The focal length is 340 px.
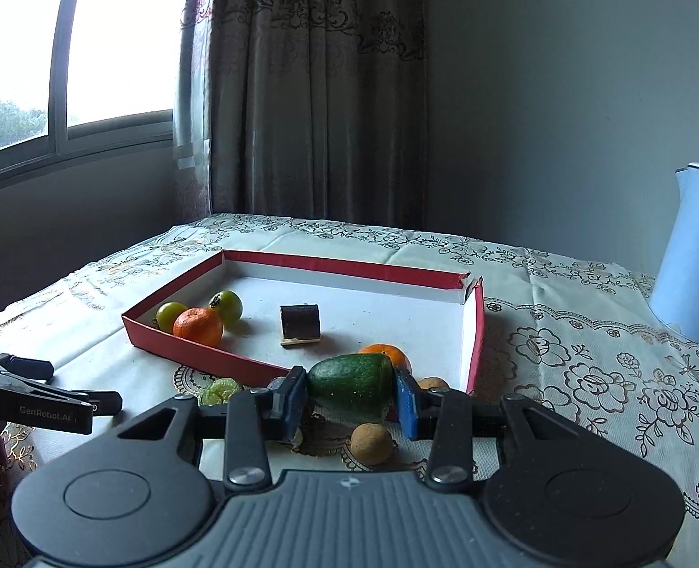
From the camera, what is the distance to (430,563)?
1.39 inches

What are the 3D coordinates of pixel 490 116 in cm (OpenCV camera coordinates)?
(49.0, -58.5, 102.9)

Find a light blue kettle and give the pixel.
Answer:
(688, 257)

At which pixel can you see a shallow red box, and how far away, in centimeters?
(196, 353), 25.1 centimeters

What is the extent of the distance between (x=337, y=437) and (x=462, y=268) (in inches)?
13.26

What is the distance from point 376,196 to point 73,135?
1025 mm

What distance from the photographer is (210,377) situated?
0.856 feet

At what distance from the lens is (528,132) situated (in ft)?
3.10

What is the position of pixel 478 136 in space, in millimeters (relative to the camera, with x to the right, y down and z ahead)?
(459, -526, 1086)

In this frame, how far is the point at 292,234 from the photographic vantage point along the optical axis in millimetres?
591

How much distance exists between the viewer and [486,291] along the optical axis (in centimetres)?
40.6

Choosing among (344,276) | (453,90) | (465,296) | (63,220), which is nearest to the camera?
(465,296)

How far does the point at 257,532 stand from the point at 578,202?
114.7cm

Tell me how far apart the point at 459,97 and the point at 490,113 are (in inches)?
5.48

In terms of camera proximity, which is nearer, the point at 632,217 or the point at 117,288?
the point at 117,288

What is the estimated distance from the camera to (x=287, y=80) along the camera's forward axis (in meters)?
0.80

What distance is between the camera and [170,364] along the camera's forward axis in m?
0.27

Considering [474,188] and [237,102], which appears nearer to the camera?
[237,102]

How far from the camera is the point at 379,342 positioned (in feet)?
1.01

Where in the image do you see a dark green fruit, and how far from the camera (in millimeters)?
(352, 383), 124 millimeters
